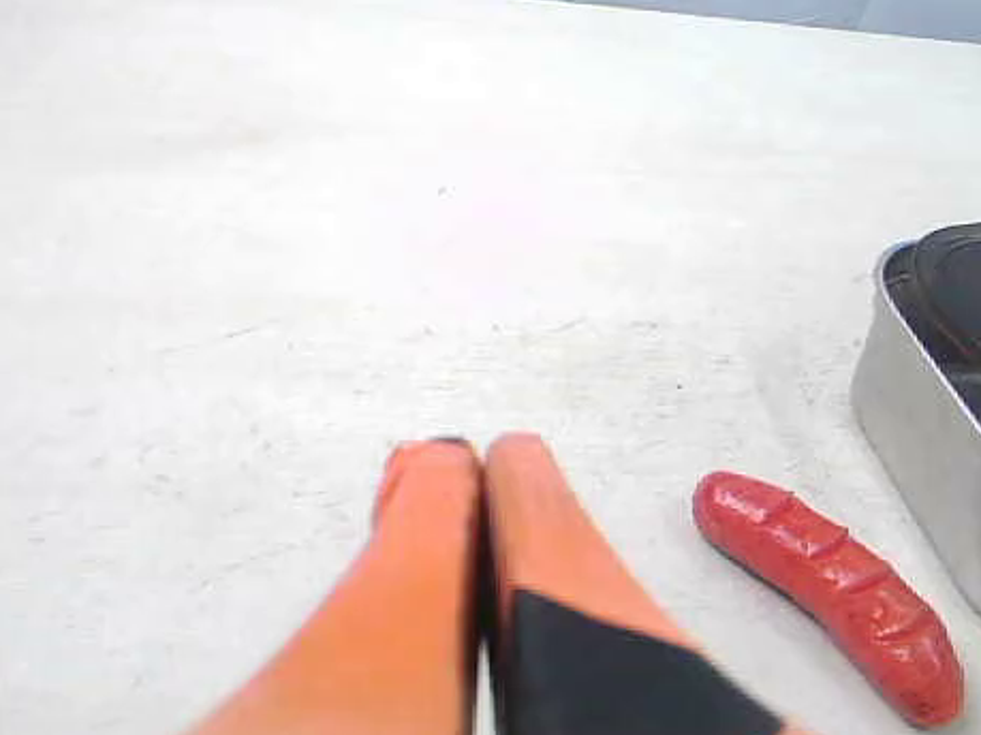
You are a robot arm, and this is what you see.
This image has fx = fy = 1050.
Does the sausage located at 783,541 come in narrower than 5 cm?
Yes.
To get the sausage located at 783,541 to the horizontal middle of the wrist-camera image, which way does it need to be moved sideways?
left
